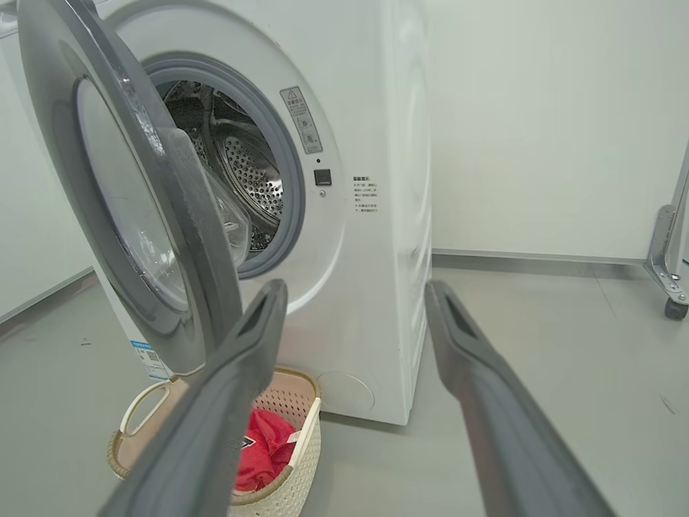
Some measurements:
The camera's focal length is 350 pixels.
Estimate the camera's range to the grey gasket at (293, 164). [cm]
48.0 centimeters.
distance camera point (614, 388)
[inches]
26.2 inches.
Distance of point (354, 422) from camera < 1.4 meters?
Yes.
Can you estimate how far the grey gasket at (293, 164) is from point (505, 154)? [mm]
728 millimeters.
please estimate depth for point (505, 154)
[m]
0.981 meters.
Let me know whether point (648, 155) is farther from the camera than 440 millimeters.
Yes.
